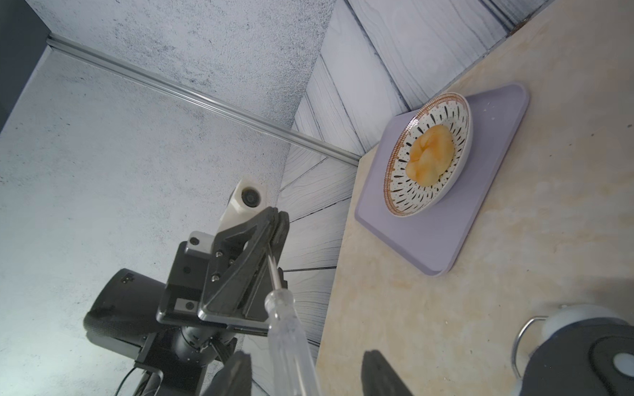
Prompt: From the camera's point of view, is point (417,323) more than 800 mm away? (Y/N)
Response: N

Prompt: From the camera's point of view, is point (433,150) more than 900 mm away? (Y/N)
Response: N

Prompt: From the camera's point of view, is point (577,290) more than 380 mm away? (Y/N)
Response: N

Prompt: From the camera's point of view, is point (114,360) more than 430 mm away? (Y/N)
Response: Y

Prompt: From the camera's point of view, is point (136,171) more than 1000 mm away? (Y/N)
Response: N

